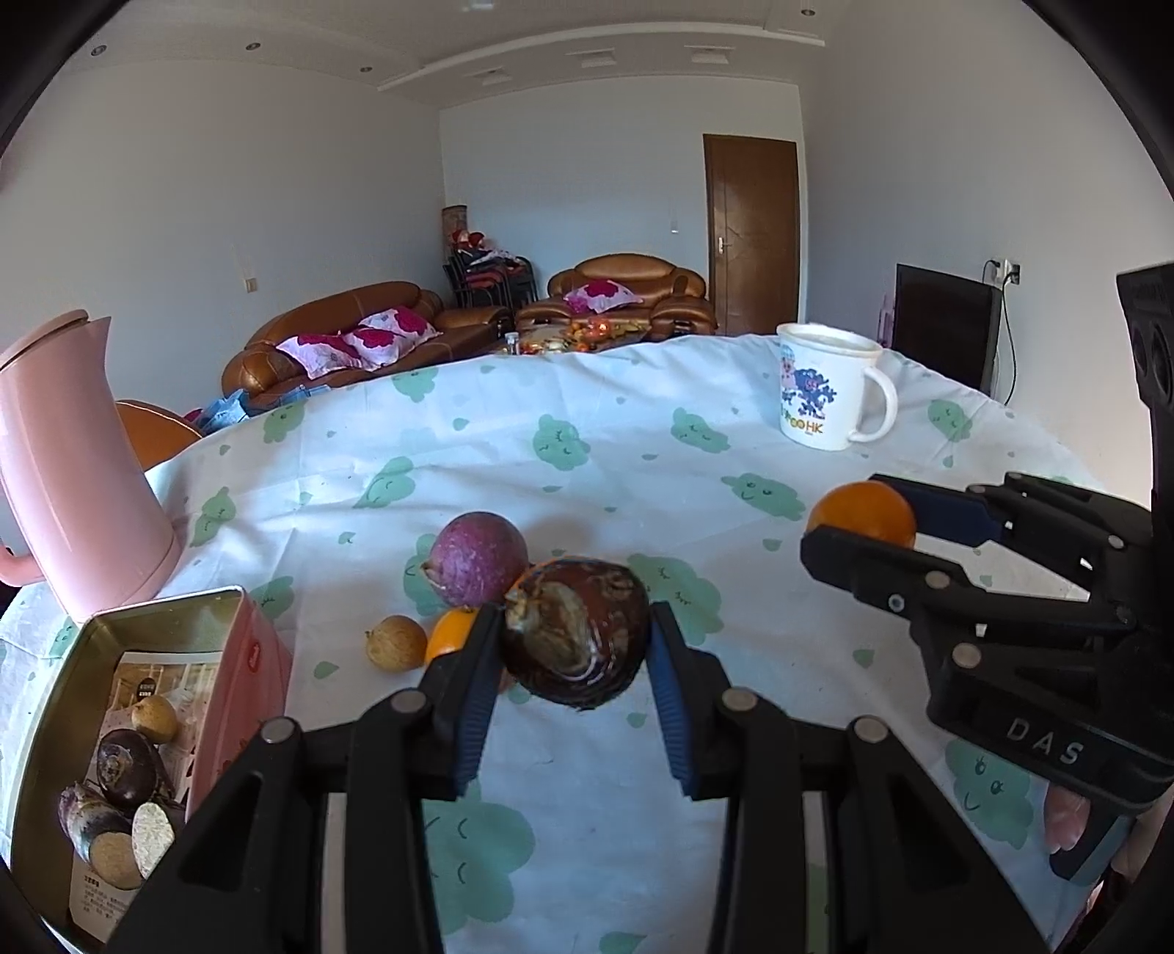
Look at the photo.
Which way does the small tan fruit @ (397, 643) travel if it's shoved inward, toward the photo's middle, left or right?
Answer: right
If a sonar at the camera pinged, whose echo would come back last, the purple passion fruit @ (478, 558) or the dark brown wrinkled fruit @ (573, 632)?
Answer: the purple passion fruit
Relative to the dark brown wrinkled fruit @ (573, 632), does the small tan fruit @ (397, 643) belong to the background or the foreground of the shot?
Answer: the background
